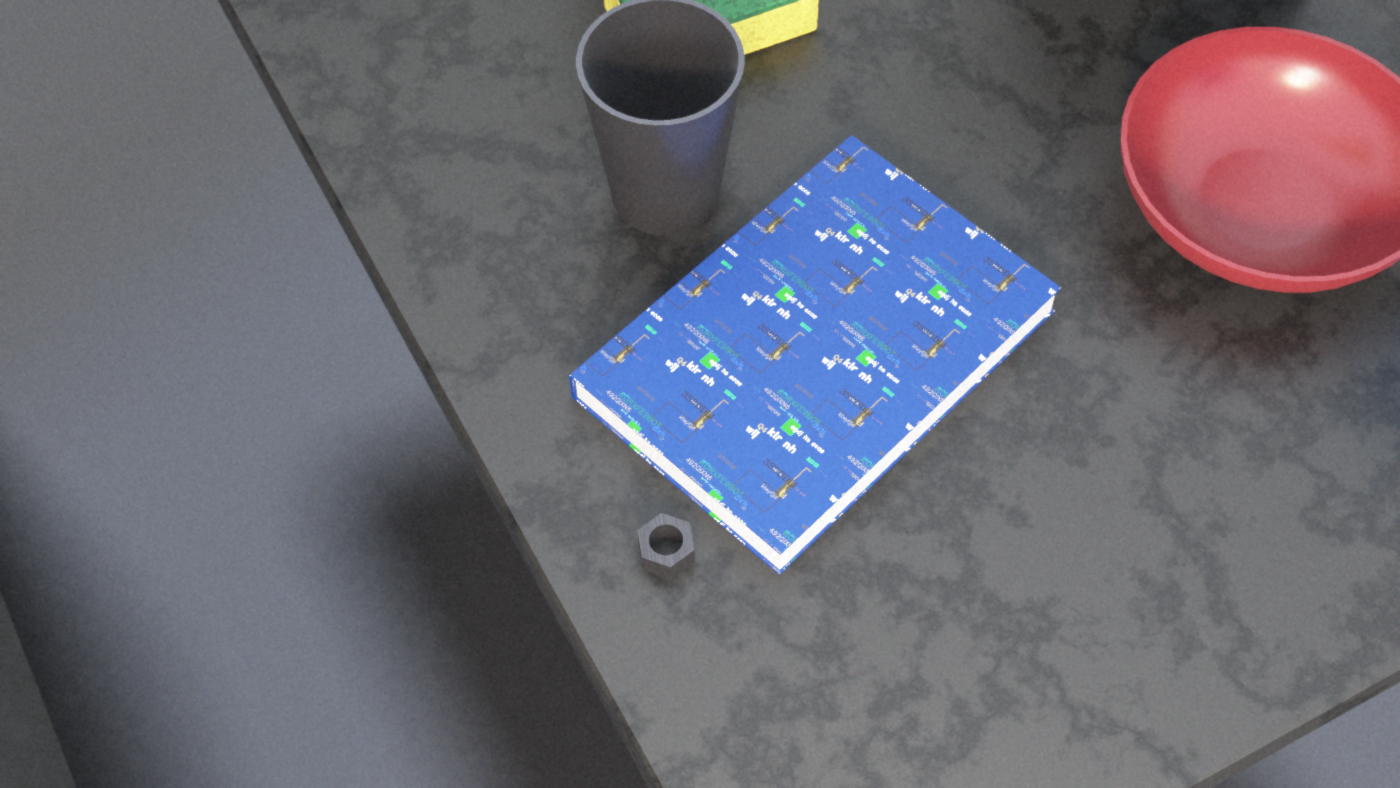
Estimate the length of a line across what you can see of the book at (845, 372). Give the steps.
True span ≈ 14.7 cm
Endpoints: (723, 244), (914, 445)
Span in pixels = √((914 - 723)² + (445 - 244)²) = 277 px
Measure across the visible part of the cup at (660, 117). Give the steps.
True span ≈ 7.1 cm
Endpoints: (590, 117), (733, 117)
Span in pixels = 733 - 590 = 143 px
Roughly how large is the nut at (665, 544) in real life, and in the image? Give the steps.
True span ≈ 3.2 cm
Endpoints: (661, 513), (671, 578)
Span in pixels = √((671 - 661)² + (578 - 513)²) = 66 px
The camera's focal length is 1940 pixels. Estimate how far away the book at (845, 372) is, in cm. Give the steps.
Depth = focal length · true span / span in pixels = 1940 · 14.7 / 277 = 103.0 cm
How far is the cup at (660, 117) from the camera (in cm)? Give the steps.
Depth = focal length · true span / span in pixels = 1940 · 7.1 / 143 = 96.3 cm
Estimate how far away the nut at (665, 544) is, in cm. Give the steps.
Depth = focal length · true span / span in pixels = 1940 · 3.2 / 66 = 94.1 cm
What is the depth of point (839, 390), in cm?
96.3
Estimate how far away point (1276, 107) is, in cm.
106.7
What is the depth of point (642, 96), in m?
1.032
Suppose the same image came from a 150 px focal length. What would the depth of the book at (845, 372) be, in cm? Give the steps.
Depth = focal length · true span / span in pixels = 150 · 14.7 / 277 = 8.0 cm
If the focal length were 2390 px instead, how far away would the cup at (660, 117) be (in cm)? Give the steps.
Depth = focal length · true span / span in pixels = 2390 · 7.1 / 143 = 118.7 cm
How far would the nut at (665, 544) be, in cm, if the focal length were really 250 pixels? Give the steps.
Depth = focal length · true span / span in pixels = 250 · 3.2 / 66 = 12.1 cm
